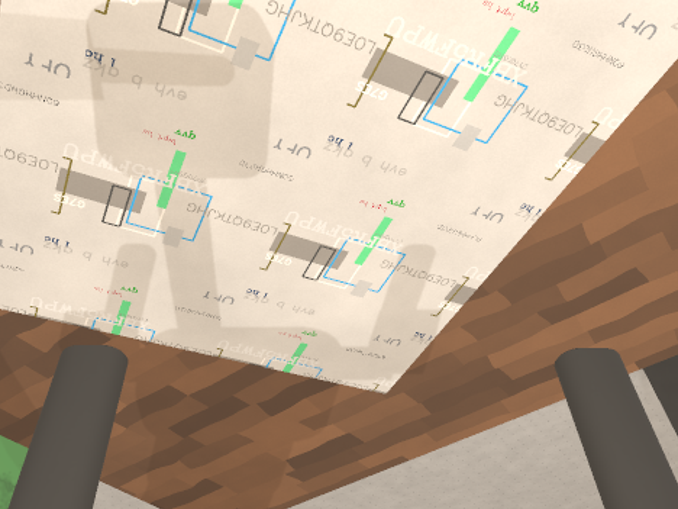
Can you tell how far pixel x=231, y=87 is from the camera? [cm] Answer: 21.8 centimeters.
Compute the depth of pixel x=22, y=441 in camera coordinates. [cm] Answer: 35.8 centimeters.
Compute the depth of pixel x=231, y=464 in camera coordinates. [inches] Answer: 15.4 inches.
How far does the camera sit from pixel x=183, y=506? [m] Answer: 0.425 meters.
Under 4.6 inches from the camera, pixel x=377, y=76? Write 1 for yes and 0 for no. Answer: 0
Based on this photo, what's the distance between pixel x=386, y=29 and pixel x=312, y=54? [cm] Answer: 2.5 centimeters.
